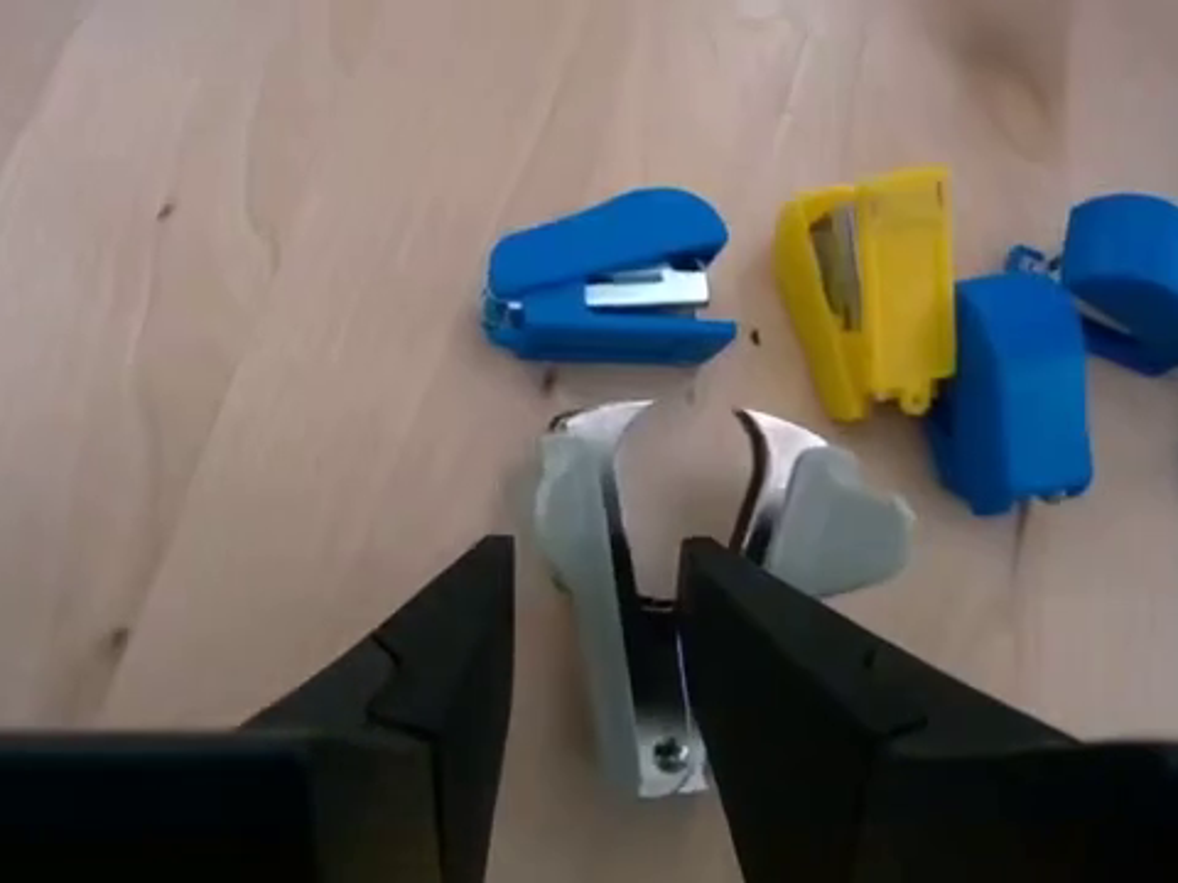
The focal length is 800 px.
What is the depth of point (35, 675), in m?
0.11
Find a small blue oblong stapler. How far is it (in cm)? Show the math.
Pixel: (597, 278)
Edge pixels: (489, 277), (705, 277)
Apparent size = 705 - 489 = 216 px
Real size ≈ 3.4 cm
Depth = focal length · real size / apparent size = 800 · 3.4 / 216 = 12.6 cm
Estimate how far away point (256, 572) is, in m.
0.12
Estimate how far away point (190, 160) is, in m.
0.13
